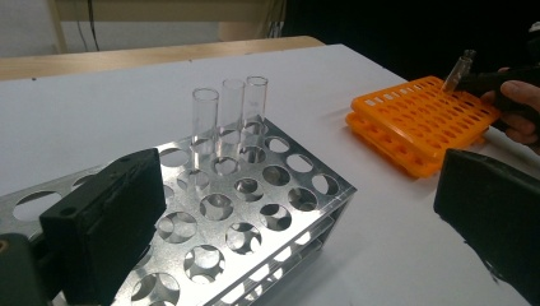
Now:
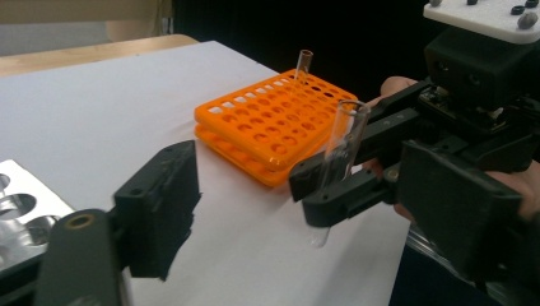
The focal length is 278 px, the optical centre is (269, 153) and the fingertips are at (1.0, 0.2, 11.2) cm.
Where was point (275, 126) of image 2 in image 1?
[425, 124]
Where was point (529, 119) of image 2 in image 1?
out of view
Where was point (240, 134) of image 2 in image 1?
[396, 125]
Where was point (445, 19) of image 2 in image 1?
out of view
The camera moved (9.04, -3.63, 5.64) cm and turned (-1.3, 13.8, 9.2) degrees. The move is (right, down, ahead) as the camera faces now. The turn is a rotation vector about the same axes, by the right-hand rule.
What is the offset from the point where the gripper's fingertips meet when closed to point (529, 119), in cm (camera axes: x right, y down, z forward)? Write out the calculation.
Same point in image 1: out of view, so can't triangulate
Depth by eye ≈ 13.7 cm
Right of the camera = (x − centre x) × depth / focal length = (529 − 269) × 13.7 / 278 = 12.8 cm
Down from the camera = (y − centre y) × depth / focal length = (119 − 153) × 13.7 / 278 = -1.7 cm
Offset = (right, down, depth) − fingertips = (12.8, -1.7, 13.7) − (1.0, 0.2, 11.2) = (11.8, -1.9, 2.5) cm
Between the fingers? no
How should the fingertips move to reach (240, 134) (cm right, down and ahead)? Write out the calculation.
Same point in image 1: (396, 125)
Lens distortion: small
Without the rotation = (396, 125) rotated by (1.3, -13.8, -9.2) degrees = (316, 107)
Parallax in x = 316 − 240 = 76 px
Pixels from centre = 316 − 269 = 47 px
Depth = (focal length × move right − pixels from centre × move ahead) / parallax = (278 × 9.04 − 47 × 5.64) / 76 = (2513.12 − 265.08) / 76 = 2248.04 / 76 = 29.6 cm
Right of the camera = (x − centre x) × depth / focal length = (240 − 269) × 29.6 / 278 = -3.1 cm
Down from the camera = (y − centre y) × depth / focal length = (134 − 153) × 29.6 / 278 = -2.0 cm
Offset = (right, down, depth) − fingertips = (-3.1, -2.0, 29.6) − (1.0, 0.2, 11.2) = (-4.1, -2.2, 18.4) cm
Between the fingers? no
